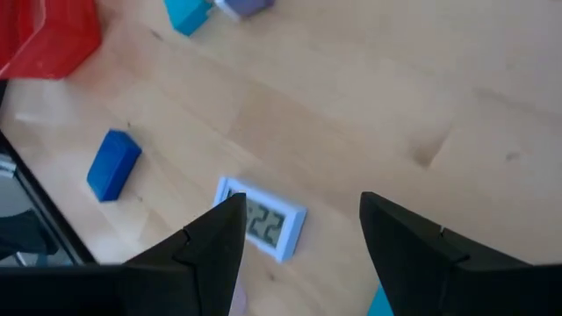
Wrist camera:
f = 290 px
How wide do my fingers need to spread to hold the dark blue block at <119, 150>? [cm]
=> 3.5 cm
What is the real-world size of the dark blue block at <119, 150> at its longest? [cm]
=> 6.4 cm
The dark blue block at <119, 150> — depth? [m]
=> 0.258 m
